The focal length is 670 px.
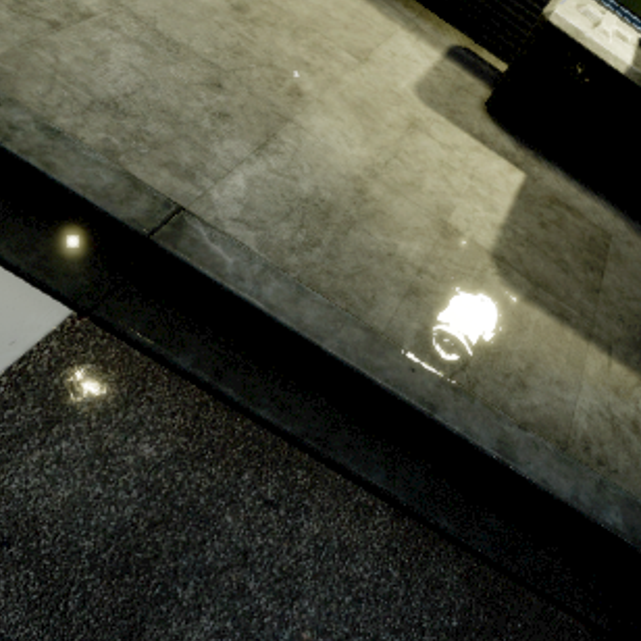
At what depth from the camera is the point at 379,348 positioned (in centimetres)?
357

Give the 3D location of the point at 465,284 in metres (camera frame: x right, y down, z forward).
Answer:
(0.95, -0.23, 4.22)

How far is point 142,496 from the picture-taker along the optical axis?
2959 millimetres

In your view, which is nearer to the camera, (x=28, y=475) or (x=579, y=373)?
(x=28, y=475)

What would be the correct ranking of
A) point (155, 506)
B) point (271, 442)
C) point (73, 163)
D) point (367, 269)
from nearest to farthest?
point (155, 506)
point (271, 442)
point (73, 163)
point (367, 269)

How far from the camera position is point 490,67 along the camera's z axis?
6.40 metres

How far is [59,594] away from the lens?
263 cm

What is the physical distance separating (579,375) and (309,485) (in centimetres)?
196

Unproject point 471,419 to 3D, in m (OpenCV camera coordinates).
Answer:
(0.83, 0.54, 3.49)

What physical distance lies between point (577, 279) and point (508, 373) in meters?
1.34

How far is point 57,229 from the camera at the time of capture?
11.8 ft

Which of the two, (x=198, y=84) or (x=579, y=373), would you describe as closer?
(x=579, y=373)

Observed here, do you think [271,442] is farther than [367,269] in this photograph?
No

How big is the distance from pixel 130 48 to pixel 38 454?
269 centimetres

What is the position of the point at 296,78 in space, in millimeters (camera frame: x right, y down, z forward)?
(-130, -1728, 4958)

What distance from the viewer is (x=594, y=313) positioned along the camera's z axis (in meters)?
4.55

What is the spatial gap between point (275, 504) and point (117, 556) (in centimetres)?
71

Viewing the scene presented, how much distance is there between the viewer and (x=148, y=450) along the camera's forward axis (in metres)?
3.10

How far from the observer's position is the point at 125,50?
440 cm

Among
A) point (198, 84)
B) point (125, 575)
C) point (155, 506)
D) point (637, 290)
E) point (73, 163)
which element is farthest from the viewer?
point (637, 290)

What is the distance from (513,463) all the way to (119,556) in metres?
1.93

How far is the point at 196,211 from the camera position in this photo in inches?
148

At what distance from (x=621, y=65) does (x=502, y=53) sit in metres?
1.71
